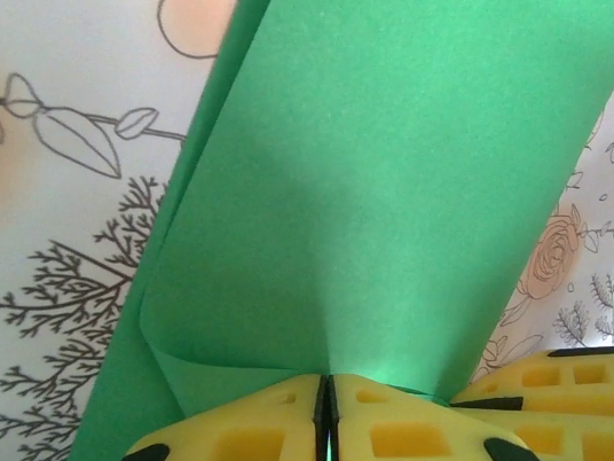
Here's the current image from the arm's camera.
**Question:** What distance is pixel x=462, y=233 from the camera at?
**Answer:** In this image, the depth of pixel x=462, y=233 is roughly 10.2 cm.

**Question:** What distance is pixel x=407, y=276 from the camera at?
**Answer:** In this image, the depth of pixel x=407, y=276 is roughly 9.7 cm.

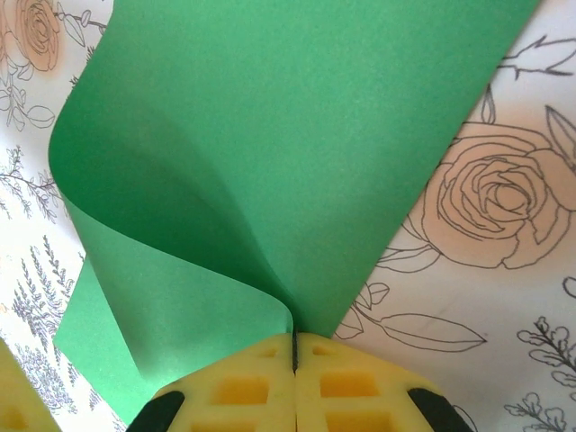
**Question:** What distance is pixel x=292, y=87 from the camera at?
**Answer:** In this image, the depth of pixel x=292, y=87 is roughly 7.3 cm.

**Question:** What distance is pixel x=542, y=300 from the camera at?
**Answer:** In this image, the depth of pixel x=542, y=300 is roughly 6.1 cm.

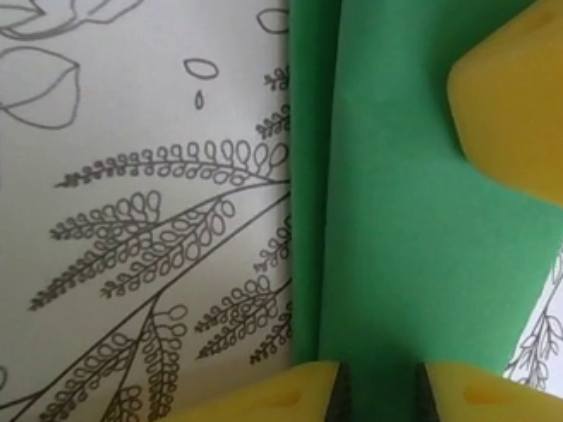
**Question:** What distance is pixel x=155, y=337 from the camera at?
**Answer:** In this image, the depth of pixel x=155, y=337 is roughly 8.8 cm.

**Question:** What distance is pixel x=508, y=40 from the camera at?
**Answer:** In this image, the depth of pixel x=508, y=40 is roughly 7.2 cm.

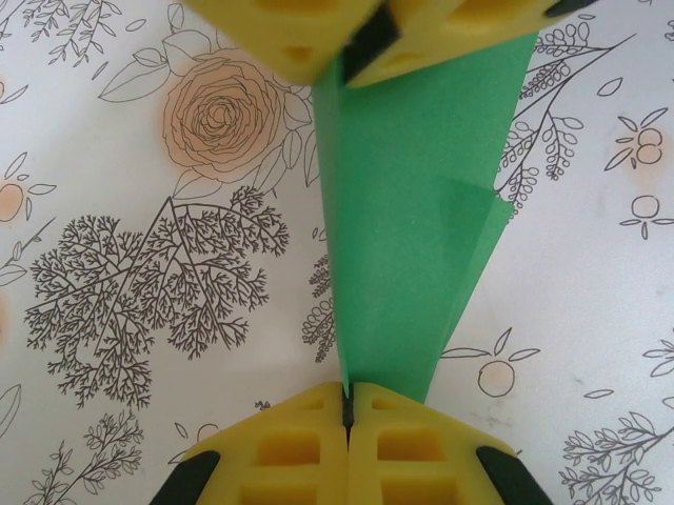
**Question:** What distance is pixel x=659, y=201 from the camera at?
**Answer:** In this image, the depth of pixel x=659, y=201 is roughly 9.3 cm.

**Question:** What distance is pixel x=88, y=293 from the camera at?
**Answer:** In this image, the depth of pixel x=88, y=293 is roughly 12.1 cm.

